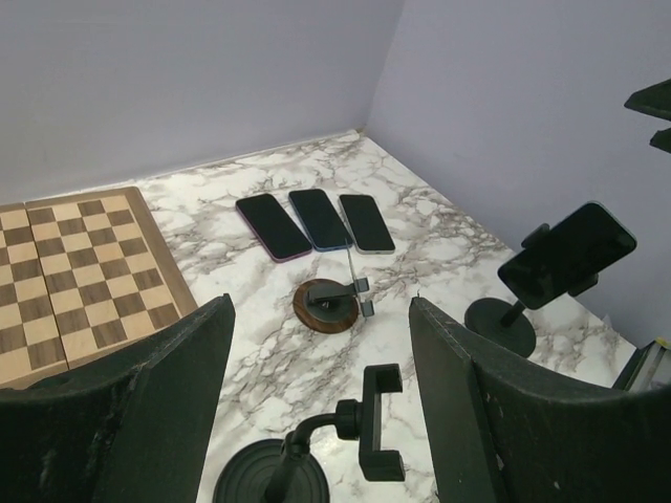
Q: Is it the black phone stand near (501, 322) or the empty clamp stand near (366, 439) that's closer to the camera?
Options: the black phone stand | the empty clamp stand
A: the empty clamp stand
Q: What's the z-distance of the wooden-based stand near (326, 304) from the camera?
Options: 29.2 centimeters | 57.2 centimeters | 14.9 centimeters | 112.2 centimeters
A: 57.2 centimeters
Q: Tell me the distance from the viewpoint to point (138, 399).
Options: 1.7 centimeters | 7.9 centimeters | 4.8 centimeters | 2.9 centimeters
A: 7.9 centimeters
